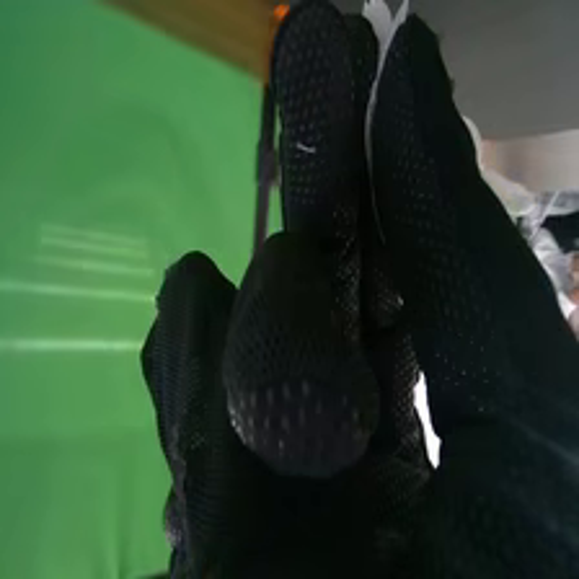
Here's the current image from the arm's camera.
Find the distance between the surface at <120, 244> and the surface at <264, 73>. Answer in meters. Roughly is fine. ~0.91 m
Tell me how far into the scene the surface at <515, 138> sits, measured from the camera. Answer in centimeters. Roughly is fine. ~34 cm
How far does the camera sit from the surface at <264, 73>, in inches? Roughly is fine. ~14 in
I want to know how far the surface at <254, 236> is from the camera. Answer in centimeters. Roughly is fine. ~41 cm
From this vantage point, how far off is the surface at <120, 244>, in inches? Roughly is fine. ~41 in
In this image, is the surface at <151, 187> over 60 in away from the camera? no
